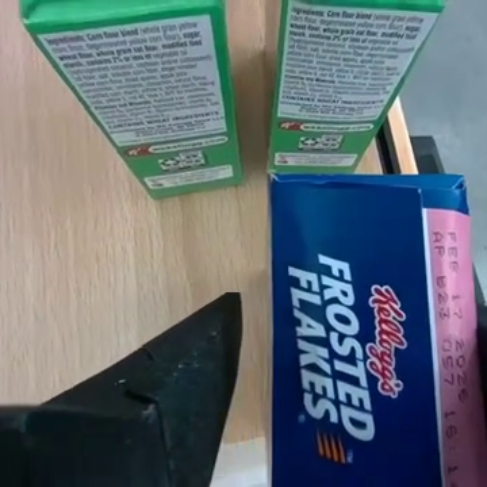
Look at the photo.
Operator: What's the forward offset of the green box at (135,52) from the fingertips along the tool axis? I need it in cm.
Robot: Approximately 1.8 centimetres.
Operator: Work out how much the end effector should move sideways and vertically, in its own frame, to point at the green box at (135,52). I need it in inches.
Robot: The gripper should go 2.0 inches to the left and 2.4 inches up.
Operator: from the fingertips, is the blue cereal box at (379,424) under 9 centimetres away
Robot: Yes
